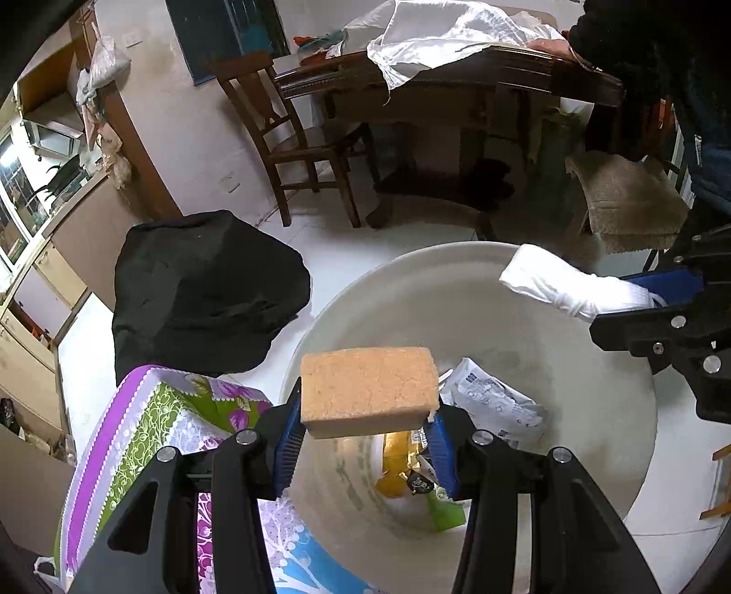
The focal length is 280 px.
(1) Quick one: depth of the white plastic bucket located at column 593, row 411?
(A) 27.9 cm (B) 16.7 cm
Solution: (B)
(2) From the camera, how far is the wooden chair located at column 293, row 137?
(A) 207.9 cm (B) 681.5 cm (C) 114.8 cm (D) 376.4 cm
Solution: (C)
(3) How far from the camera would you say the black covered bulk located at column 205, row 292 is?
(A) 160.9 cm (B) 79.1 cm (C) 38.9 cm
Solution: (B)
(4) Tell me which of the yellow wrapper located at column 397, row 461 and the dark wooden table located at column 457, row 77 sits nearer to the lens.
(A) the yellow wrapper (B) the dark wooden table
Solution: (A)
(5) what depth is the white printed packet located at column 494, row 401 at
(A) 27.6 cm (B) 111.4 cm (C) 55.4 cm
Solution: (A)
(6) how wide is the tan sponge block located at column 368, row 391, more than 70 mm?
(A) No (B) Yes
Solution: (A)
